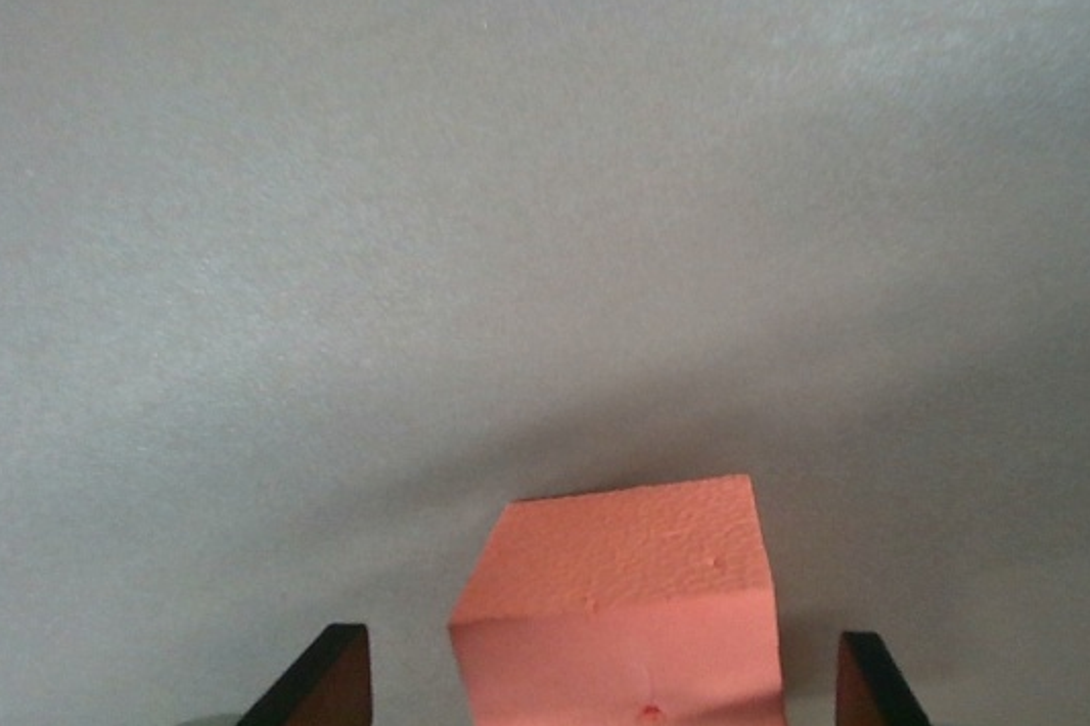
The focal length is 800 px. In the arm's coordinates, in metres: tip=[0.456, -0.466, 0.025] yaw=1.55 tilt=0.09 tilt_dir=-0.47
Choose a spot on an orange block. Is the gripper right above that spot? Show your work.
Orange block: pixel (614, 622)
Spot straight below the gripper: (604, 676)
Gap right in the picture ~ 0.004 m
Gap up in the picture ~ 0.026 m
Picture right, in the arm's axes = (cos(yaw), sin(yaw)) = (cos(1.55), sin(1.55)) = (0.021, 1.000)
Picture up, in the arm's axes = (-sin(yaw), cos(yaw)) = (-1.000, 0.021)
Move = gap right * picture right + gap up * picture up = 0.004 * (0.021, 1.000) + 0.026 * (-1.000, 0.021) = (-0.026, 0.005) m
Goal = tip + move = (0.456, -0.466) + (-0.026, 0.005) = (0.430, -0.461) m
Length of the move = sqrt((-0.026)**2 + 0.005**2) = 0.026 m
Lined up (within 0.02 m)? 0.026 >= 0.02, so no
